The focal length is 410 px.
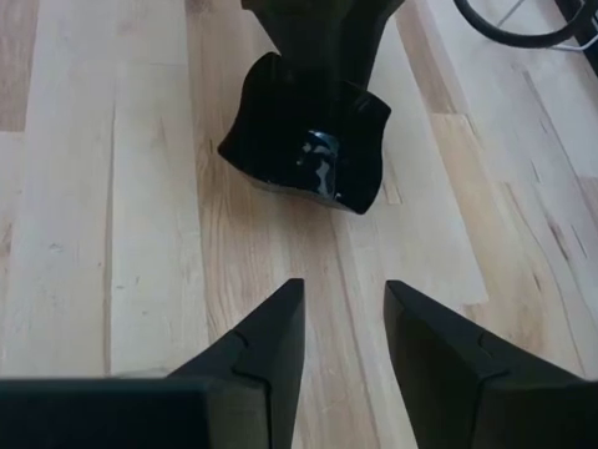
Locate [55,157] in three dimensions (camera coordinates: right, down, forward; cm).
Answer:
(-13.0, -3.6, 21.6)

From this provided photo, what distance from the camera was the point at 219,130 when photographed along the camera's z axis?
0.827 feet

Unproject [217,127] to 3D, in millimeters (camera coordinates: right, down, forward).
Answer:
(-51, -60, 253)

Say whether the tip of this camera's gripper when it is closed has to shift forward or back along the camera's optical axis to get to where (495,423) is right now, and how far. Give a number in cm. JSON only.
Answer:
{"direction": "back", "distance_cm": 5.4}

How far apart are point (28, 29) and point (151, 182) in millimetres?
125

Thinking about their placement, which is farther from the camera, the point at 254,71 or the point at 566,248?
the point at 566,248

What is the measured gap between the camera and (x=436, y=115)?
31.5 centimetres

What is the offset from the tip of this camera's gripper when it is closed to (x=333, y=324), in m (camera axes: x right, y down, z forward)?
(0.007, 0.036, 0.113)

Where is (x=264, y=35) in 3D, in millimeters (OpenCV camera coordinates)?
(-25, -139, 297)

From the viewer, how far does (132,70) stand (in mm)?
252

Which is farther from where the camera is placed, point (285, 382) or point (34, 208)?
point (34, 208)

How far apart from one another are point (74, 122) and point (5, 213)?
62 millimetres

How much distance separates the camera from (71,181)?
213mm

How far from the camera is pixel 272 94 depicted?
0.221 m

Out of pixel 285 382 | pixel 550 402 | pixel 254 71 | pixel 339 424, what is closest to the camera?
pixel 550 402

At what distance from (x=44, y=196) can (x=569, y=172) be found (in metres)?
0.381

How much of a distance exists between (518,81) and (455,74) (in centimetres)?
7.2

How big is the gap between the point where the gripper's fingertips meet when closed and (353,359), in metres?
0.122

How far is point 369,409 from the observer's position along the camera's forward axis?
0.208 metres

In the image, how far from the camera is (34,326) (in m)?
0.181

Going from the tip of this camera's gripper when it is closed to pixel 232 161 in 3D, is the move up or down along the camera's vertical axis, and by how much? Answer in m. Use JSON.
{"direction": "up", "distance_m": 0.052}

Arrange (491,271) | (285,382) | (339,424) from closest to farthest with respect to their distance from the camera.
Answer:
(285,382), (339,424), (491,271)

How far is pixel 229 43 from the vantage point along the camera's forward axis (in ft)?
0.932

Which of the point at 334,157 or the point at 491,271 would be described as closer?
the point at 334,157

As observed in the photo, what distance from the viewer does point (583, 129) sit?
36.4 cm

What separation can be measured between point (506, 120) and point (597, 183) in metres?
0.096

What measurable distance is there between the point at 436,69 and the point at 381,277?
0.660ft
